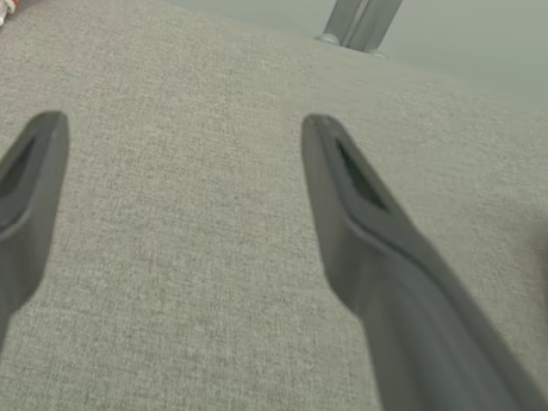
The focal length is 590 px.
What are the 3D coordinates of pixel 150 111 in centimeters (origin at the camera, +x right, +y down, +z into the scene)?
(-6.6, -5.1, 30.9)

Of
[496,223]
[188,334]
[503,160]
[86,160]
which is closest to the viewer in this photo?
[188,334]

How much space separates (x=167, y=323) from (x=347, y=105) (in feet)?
0.685

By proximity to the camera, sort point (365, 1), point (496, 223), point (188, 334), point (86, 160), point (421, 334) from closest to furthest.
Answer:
point (421, 334)
point (188, 334)
point (86, 160)
point (496, 223)
point (365, 1)

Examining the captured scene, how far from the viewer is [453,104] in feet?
1.450

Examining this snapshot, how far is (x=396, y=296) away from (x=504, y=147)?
1.178 ft

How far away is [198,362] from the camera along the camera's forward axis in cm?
22.2

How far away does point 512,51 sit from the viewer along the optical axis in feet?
2.640

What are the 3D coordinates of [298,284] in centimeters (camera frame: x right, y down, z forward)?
(0.9, 3.2, 26.1)

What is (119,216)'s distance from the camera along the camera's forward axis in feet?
0.825

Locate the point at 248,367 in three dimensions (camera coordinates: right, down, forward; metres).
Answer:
(-0.010, 0.058, 0.228)

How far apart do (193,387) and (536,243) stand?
0.687 ft

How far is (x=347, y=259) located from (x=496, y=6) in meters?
0.766

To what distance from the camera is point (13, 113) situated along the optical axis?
0.273 metres

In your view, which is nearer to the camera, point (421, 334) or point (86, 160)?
point (421, 334)

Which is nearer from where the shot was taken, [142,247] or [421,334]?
[421,334]

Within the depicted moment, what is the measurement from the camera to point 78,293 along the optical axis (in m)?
0.221

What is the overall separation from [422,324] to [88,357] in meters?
0.161

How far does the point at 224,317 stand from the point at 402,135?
190mm

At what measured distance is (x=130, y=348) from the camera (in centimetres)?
21.6

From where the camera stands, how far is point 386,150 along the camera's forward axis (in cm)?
35.5

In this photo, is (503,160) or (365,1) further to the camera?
(365,1)

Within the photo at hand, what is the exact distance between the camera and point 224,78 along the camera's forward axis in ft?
1.177
